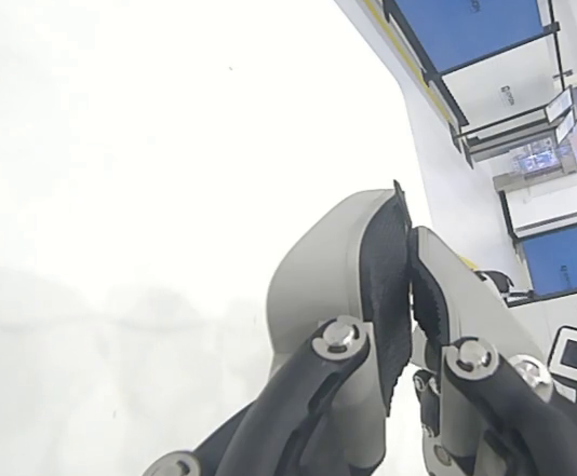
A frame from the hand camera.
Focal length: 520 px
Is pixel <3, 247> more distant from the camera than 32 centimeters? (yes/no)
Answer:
No
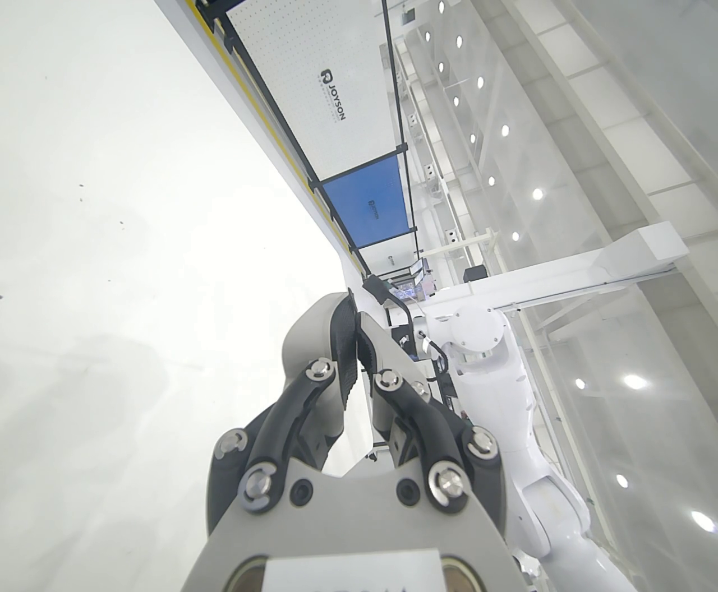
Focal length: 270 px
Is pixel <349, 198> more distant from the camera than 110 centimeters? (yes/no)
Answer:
Yes
